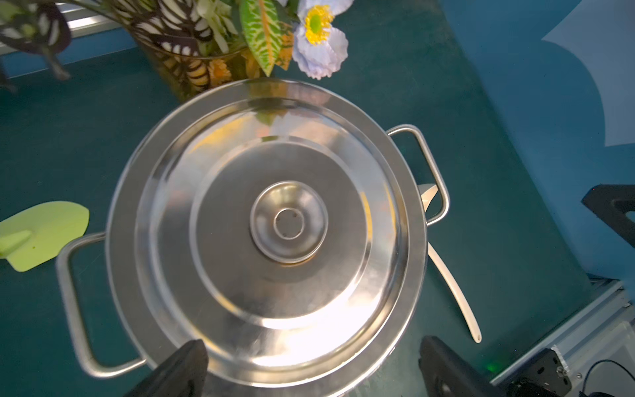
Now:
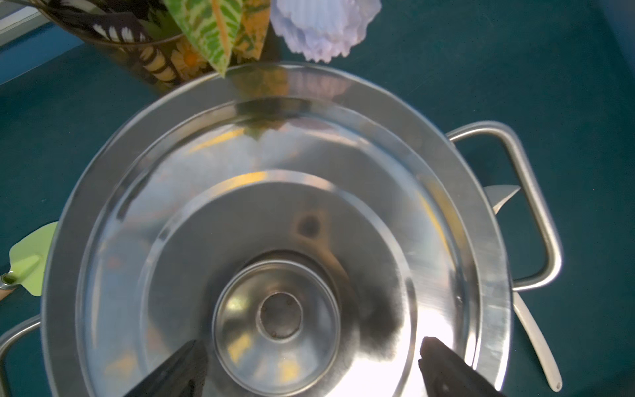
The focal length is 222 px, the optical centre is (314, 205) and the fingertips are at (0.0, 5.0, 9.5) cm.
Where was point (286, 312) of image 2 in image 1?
[292, 222]
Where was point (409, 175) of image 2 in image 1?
[366, 149]
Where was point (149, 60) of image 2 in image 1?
[194, 69]
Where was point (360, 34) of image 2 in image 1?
[337, 67]
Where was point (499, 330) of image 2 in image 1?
[420, 243]
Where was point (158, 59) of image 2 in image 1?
[201, 69]
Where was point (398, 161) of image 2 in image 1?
[359, 141]
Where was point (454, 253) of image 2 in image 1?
[391, 194]
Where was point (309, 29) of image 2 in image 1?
[311, 58]
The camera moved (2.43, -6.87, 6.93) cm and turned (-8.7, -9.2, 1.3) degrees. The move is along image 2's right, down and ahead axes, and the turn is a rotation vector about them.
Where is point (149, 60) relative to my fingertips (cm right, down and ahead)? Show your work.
In image 1: (194, 69)
Lens distortion: small
With the camera's turn undone = (194, 69) rotated by (8.7, 9.2, -1.3) degrees = (223, 33)
Shift in x = 223 - 149 = 74 px
Pixels from centre = 223 - 314 = -91 px
Depth = (focal length * move right - pixels from centre * move ahead) / shift = (222 * 2.43 - (-91) * 6.93) / 74 = (539.46 - (-630.63)) / 74 = 1170.09 / 74 = 15.8 cm
Right of the camera: about -11.7 cm
Down from the camera: about -9.7 cm
Offset = (right, down, depth) - fingertips = (-11.7, -9.7, 15.8) - (0.0, 5.0, 9.5) = (-11.7, -14.7, 6.3) cm
Would the fingertips close on that exact spot? no
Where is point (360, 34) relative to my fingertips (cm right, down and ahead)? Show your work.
In image 1: (337, 67)
Lens distortion: small, but non-square pixels can throw off triangulation
Depth by eye: about 9.6 cm
Right of the camera: about 2.0 cm
Down from the camera: about -6.9 cm
Offset = (right, down, depth) - fingertips = (2.0, -6.9, 9.6) - (0.0, 5.0, 9.5) = (2.0, -11.9, 0.1) cm
Would the fingertips close on that exact spot? no
